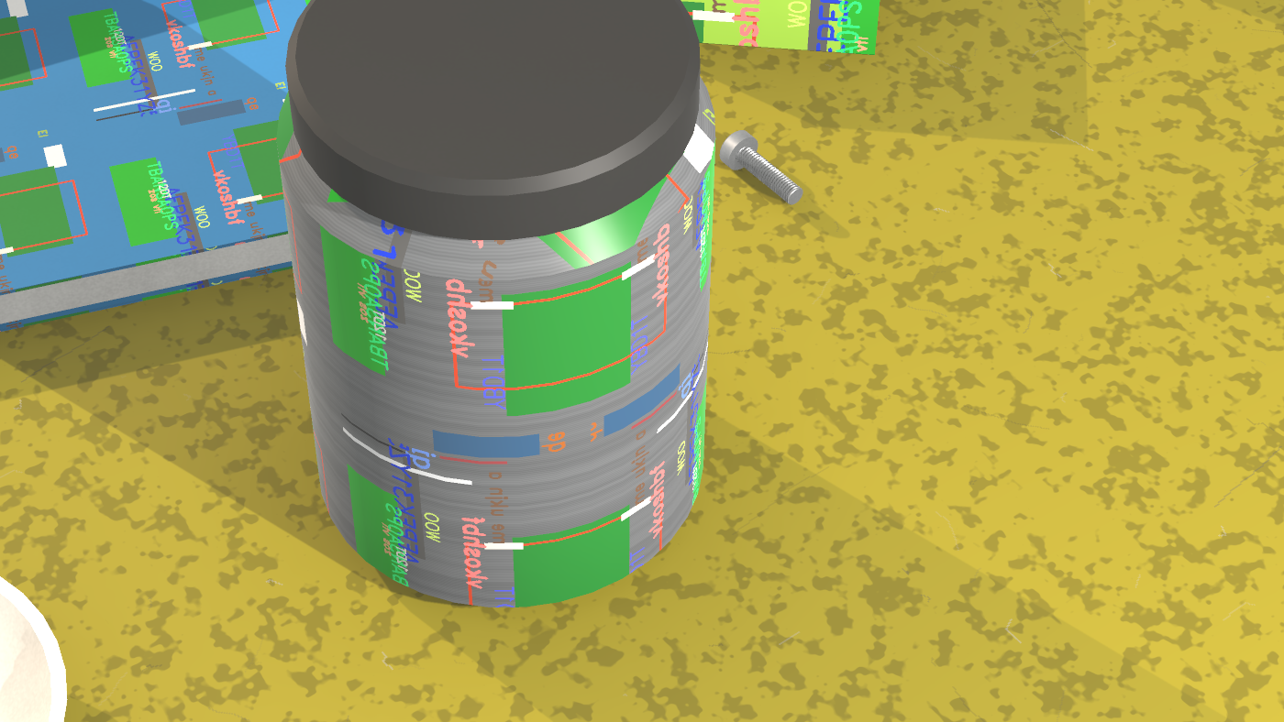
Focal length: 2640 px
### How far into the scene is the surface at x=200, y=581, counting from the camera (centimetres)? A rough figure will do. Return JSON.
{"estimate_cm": 56}

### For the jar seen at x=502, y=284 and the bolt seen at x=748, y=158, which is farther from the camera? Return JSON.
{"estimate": "bolt"}

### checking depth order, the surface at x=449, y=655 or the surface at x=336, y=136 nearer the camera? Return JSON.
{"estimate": "surface at x=336, y=136"}

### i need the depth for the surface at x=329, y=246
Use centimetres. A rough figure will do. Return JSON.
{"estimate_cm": 49}

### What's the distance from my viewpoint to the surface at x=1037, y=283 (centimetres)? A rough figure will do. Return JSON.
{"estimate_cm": 62}

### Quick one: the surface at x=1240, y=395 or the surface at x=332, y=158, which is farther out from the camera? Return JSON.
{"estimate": "surface at x=1240, y=395"}

